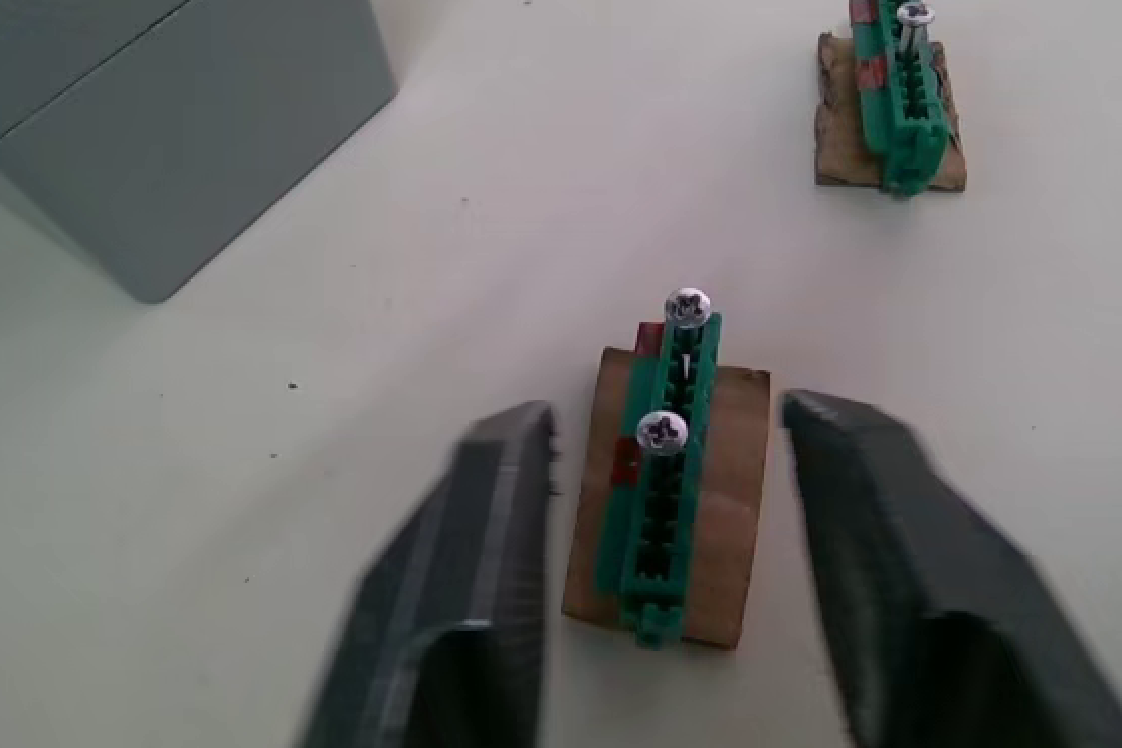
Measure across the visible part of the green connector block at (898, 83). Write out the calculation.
True size: about 1.4 cm
Edges: (859, 91), (936, 76)
Size in the image = sqrt((936 - 859)^2 + (91 - 76)^2) = 78 px
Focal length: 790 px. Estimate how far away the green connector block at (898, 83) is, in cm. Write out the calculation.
Distance = focal length * true size / size in the image = 790 * 1.4 / 78 = 14.2 cm
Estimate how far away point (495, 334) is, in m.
0.132
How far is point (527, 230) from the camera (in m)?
0.141
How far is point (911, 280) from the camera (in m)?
0.131
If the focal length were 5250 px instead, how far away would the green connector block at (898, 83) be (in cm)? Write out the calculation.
Distance = focal length * true size / size in the image = 5250 * 1.4 / 78 = 94.2 cm
